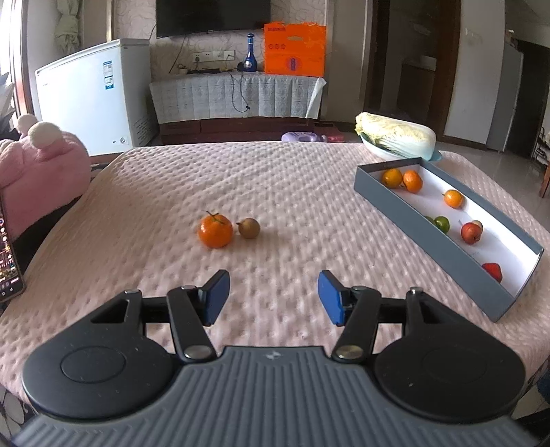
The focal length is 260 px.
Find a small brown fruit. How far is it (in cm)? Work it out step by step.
Position in the image: (249, 227)
Edges: (246, 218), (252, 239)
Apparent size = sqrt((252 - 246)**2 + (239 - 218)**2) = 22 px
Physical size ~ 2.6 cm
Depth = focal length * physical size / apparent size = 260 * 2.6 / 22 = 30.7 cm
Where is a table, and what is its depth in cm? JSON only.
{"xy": [275, 179], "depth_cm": 42.4}
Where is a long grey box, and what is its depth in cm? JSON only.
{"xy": [412, 220], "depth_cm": 29.6}
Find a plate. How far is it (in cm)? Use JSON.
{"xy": [377, 150], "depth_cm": 48.5}
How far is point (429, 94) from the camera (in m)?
2.409
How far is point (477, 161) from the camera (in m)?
2.006
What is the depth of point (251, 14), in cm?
151.8
